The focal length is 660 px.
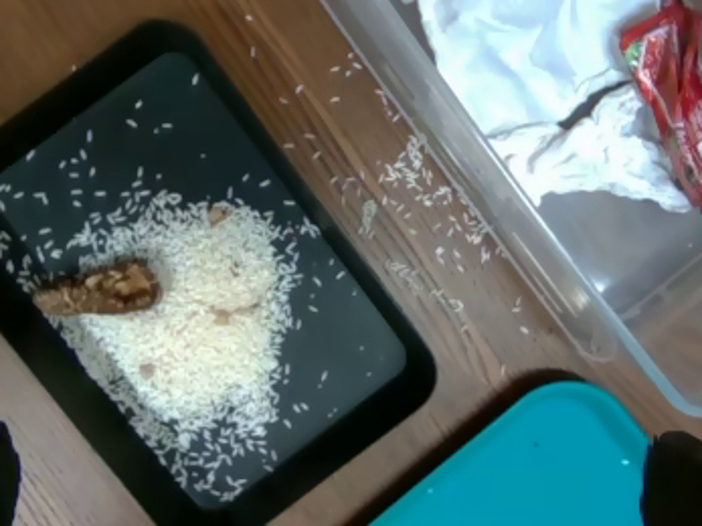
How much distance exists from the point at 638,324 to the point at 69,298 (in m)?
0.354

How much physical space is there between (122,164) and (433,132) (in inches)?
7.56

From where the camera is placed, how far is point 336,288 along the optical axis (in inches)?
16.26

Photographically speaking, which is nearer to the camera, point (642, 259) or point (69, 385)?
point (69, 385)

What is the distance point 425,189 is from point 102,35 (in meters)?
0.218

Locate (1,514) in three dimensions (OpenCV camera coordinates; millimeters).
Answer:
(-49, 35, 93)

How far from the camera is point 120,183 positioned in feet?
1.282

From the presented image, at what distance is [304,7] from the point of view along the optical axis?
1.298 ft

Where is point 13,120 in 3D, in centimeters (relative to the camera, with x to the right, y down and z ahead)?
(-19.9, -8.4, 37.7)

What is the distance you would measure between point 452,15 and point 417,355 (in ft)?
0.678

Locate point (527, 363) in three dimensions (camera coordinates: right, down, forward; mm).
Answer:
(114, 65, 434)

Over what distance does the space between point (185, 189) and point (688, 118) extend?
302mm

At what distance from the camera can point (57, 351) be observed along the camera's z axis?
0.396m

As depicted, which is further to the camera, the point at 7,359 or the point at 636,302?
the point at 636,302

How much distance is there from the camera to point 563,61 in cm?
39.0

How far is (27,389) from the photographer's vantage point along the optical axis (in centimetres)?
39.8

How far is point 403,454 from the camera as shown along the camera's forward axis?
0.432 meters

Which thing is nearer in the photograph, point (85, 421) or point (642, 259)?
point (85, 421)

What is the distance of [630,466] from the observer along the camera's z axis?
0.445 metres

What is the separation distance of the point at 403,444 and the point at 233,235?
0.172 meters

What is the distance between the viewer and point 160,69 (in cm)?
38.7
